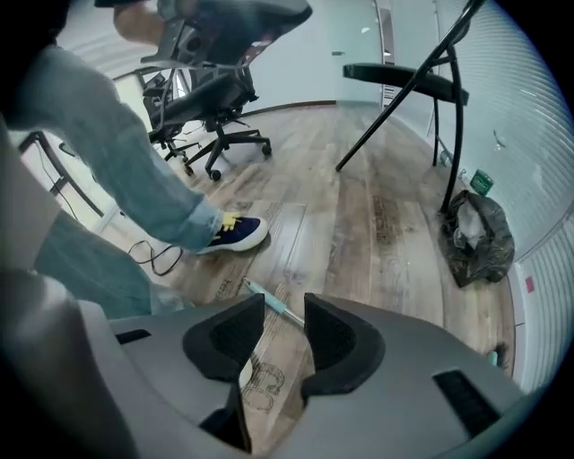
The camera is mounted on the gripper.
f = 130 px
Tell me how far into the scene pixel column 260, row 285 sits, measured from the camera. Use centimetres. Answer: 29.9 centimeters
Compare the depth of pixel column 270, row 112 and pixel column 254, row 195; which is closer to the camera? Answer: pixel column 254, row 195
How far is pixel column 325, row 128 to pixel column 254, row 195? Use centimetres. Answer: 98.8 centimeters
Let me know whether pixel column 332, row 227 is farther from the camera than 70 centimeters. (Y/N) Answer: N
